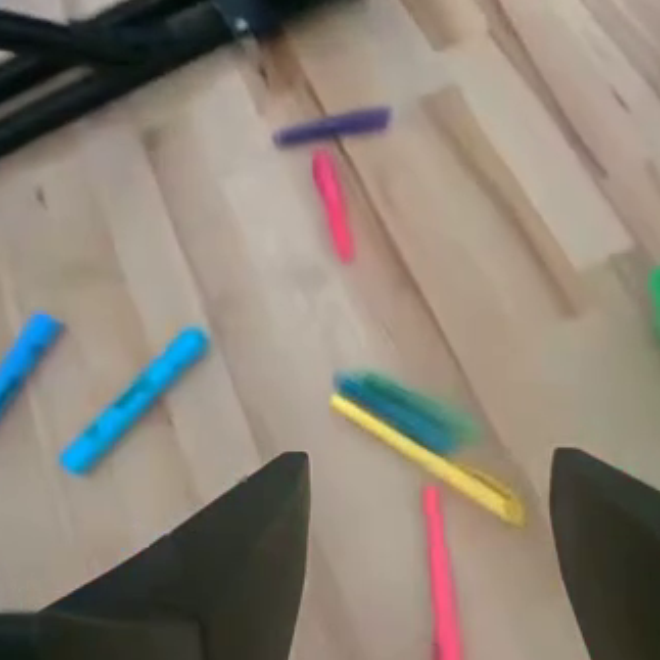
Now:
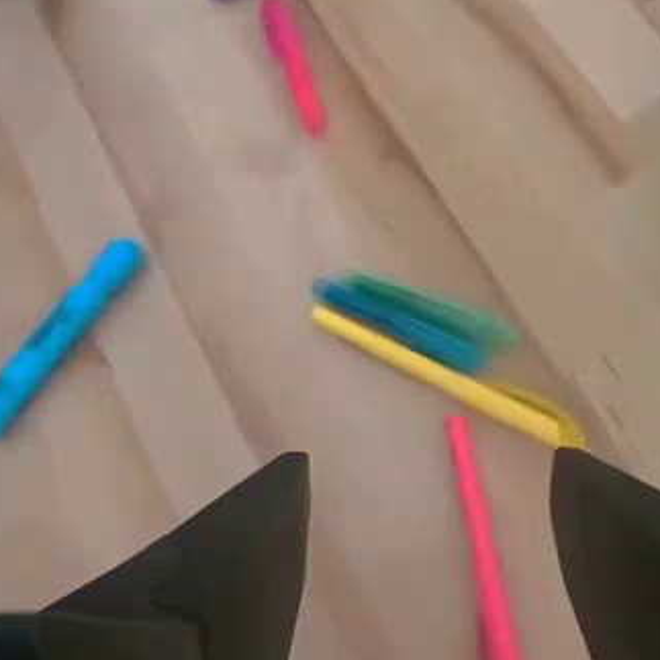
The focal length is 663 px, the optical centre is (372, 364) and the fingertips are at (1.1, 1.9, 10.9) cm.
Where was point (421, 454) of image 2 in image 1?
[402, 514]
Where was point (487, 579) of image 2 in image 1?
[443, 614]
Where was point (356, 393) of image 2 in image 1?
[357, 462]
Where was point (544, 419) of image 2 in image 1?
[496, 496]
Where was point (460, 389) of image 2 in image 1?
[435, 467]
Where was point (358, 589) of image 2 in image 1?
[347, 616]
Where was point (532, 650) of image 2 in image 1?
out of view
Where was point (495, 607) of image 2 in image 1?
[448, 637]
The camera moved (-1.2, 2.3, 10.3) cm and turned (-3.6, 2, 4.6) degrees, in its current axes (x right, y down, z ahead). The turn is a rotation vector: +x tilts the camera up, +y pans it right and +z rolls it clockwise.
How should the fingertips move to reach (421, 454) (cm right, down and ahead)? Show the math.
Match in image 1: (402, 514)
Lens distortion: small
Without the rotation = (402, 514) rotated by (3.6, -2, -4.6) degrees = (389, 469)
Parallax in x = 389 − 421 = -32 px
Pixels from centre = 389 − 372 = 17 px
Depth = (focal length × move right − pixels from centre × move ahead) ÷ parallax = (663 × (-1.2) − 17 × 10.3) ÷ (-32) = (-795.6 − 175.1) ÷ (-32) = -970.7 ÷ (-32) = 30.3 cm
Right of the camera = (x − centre x) × depth ÷ focal length = (421 − 372) × 30.3 ÷ 663 = 2.2 cm
Down from the camera = (y − centre y) × depth ÷ focal length = (454 − 364) × 30.3 ÷ 663 = 4.1 cm
Offset = (right, down, depth) − fingertips = (2.2, 4.1, 30.3) − (1.1, 1.9, 10.9) = (1.1, 2.2, 19.4) cm
Would the fingertips close on that exact spot? no
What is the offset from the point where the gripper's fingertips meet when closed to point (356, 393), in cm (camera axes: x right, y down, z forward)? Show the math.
Match in image 1: (357, 462)
Lens distortion: small
Without the rotation = (357, 462) rotated by (3.6, -2, -4.6) degrees = (340, 422)
Parallax in y = 422 − 393 = 29 px
Pixels from centre = 422 − 364 = 58 px
Depth = (focal length × move down − pixels from centre × move ahead) ÷ parallax = (663 × 2.3 − 58 × 10.3) ÷ 29 = (1524.9 − 597.4) ÷ 29 = 927.5 ÷ 29 = 32.0 cm
Right of the camera = (x − centre x) × depth ÷ focal length = (356 − 372) × 32.0 ÷ 663 = -0.8 cm
Down from the camera = (y − centre y) × depth ÷ focal length = (393 − 364) × 32.0 ÷ 663 = 1.4 cm
Offset = (right, down, depth) − fingertips = (-0.8, 1.4, 32.0) − (1.1, 1.9, 10.9) = (-1.9, -0.5, 21.1) cm
Would the fingertips close on that exact spot? no
